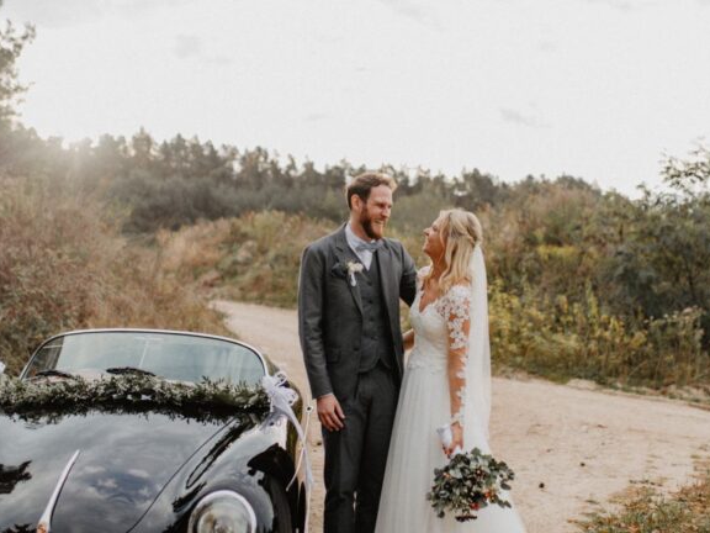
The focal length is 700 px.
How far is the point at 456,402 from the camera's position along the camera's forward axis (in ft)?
12.6

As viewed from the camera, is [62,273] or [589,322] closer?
[62,273]

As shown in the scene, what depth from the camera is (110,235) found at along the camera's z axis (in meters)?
12.1

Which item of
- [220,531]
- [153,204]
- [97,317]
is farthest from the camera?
[153,204]

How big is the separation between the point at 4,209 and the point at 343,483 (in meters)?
8.73

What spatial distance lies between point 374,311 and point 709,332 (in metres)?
9.17

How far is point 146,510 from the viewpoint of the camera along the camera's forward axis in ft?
9.31

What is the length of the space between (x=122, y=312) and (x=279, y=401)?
6.57m

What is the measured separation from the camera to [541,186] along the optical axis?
57.7 feet

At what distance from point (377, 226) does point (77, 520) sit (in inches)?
84.1

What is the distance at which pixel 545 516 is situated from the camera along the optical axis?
5230mm

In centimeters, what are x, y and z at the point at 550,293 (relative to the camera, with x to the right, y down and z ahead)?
(373, 51, 1328)

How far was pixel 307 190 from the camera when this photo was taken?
40480 millimetres

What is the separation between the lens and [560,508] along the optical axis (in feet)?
17.7

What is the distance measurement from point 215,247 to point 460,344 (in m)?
21.4

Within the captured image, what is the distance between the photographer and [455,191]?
38725 millimetres

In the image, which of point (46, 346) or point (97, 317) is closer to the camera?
point (46, 346)

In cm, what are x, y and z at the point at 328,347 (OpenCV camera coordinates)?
(-15, 46, 400)

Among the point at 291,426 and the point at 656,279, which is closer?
the point at 291,426

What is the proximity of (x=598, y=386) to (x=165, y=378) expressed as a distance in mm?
7789

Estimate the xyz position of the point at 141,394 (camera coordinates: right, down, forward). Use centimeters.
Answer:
(-116, 69, 382)

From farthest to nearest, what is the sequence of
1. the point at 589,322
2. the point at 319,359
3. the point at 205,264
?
the point at 205,264 → the point at 589,322 → the point at 319,359

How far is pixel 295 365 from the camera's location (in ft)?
38.0
